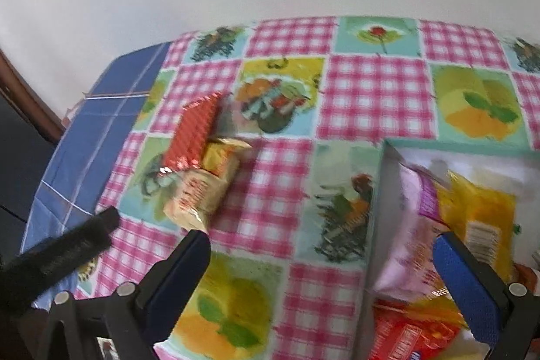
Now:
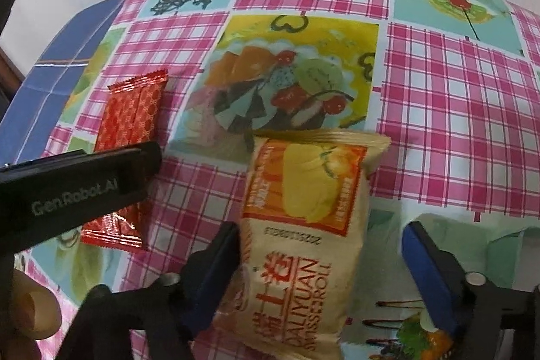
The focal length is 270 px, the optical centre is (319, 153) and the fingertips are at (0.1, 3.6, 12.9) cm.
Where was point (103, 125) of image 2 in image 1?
[179, 127]
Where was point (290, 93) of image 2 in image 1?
[278, 99]
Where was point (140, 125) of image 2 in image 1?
[204, 124]
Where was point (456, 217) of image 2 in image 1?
[362, 145]
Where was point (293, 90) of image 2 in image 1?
[280, 97]
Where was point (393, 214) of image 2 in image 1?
[328, 147]
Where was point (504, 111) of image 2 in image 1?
[398, 90]
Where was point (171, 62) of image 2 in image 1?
[213, 89]
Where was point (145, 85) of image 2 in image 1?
[204, 103]
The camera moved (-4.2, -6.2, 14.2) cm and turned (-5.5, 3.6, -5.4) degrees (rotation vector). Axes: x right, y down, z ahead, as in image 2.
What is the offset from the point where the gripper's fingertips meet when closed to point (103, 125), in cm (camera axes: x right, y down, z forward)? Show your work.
In image 1: (179, 127)
Lens distortion: too large to triangulate
Depth: about 13.4 cm
Right of the camera: about -14.1 cm
Down from the camera: about -1.8 cm
Offset = (right, down, depth) - fingertips = (-14.1, -1.8, 13.4) - (0.1, 3.6, 12.9) = (-14.2, -5.4, 0.5) cm
If I closed now, would that point be between the fingertips? no
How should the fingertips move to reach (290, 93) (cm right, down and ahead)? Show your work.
In image 1: (278, 99)
Lens distortion: small
Without the rotation = (278, 99) rotated by (5.5, -3.6, 5.4) degrees = (266, 66)
Parallax in y = 66 - 93 = -27 px
Pixels from centre = 66 - 153 = -87 px
Depth = (focal length * move down - pixels from centre * move ahead) / parallax = (270 * (-6.2) - (-87) * 14.2) / (-27) = (-1674 - (-1235.4)) / (-27) = -438.6 / (-27) = 16.2 cm
Right of the camera = (x - centre x) * depth / focal length = (290 - 319) * 16.2 / 270 = -1.7 cm
Down from the camera = (y - centre y) * depth / focal length = (93 - 153) * 16.2 / 270 = -3.6 cm
Offset = (right, down, depth) - fingertips = (-1.7, -3.6, 16.2) - (0.1, 3.6, 12.9) = (-1.8, -7.2, 3.3) cm
If I closed now, would that point be between the fingertips? no
